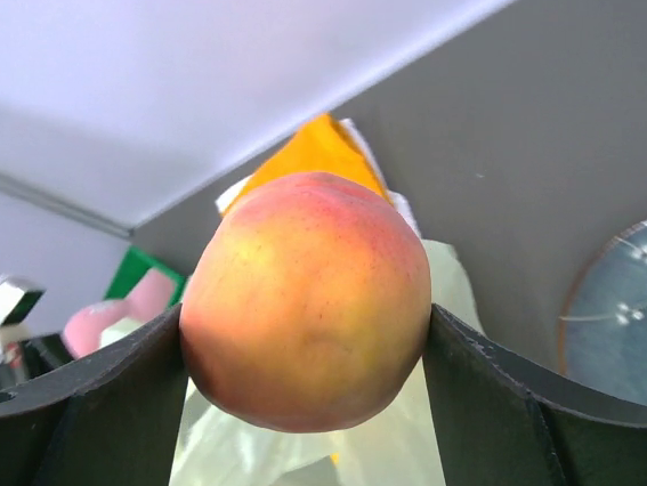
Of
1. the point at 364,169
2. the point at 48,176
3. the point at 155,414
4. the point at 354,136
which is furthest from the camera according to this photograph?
the point at 48,176

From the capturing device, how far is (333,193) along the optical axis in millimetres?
126

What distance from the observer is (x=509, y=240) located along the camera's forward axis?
43.2cm

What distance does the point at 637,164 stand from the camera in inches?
15.05

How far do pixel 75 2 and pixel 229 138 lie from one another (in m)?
0.301

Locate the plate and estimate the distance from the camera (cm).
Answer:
(640, 318), 33.1 cm

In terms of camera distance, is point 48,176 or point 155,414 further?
point 48,176

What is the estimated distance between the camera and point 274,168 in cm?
65.1

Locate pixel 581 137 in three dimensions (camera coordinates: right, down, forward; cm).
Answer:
(24.5, -10.0, 42.5)

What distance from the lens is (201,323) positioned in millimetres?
114

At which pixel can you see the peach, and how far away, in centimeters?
[304, 301], 10.7 centimeters

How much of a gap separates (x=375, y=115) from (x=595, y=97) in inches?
10.85

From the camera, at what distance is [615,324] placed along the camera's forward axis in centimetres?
33.7

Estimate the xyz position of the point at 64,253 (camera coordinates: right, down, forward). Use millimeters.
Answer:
(-563, 24, 960)

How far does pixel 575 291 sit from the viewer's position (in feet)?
1.164

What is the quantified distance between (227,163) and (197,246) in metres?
0.172

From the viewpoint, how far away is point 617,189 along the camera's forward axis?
0.384m

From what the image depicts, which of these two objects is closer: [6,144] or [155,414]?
[155,414]

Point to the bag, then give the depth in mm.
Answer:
[297, 462], 247 mm

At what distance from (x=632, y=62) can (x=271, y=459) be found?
1.530 ft
